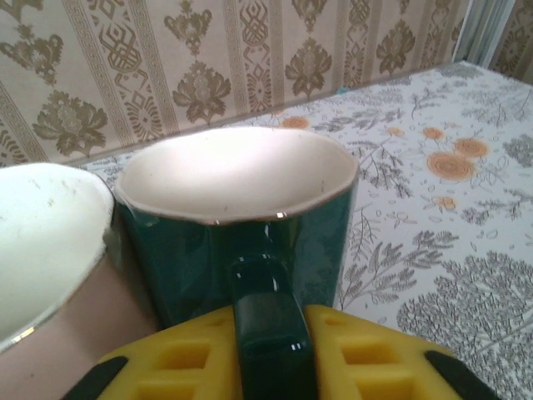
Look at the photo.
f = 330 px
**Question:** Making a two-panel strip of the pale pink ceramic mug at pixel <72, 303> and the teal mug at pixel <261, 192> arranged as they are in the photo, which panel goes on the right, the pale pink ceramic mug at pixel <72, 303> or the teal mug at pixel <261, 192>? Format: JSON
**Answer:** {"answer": "the teal mug"}

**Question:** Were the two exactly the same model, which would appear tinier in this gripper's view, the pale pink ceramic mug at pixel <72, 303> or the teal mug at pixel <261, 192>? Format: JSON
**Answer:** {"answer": "the teal mug"}

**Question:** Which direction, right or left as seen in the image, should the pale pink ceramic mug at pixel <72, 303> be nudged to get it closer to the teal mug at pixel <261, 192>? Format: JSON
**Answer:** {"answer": "right"}

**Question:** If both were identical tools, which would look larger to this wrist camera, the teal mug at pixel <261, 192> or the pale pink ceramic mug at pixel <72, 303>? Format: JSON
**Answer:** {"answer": "the pale pink ceramic mug"}

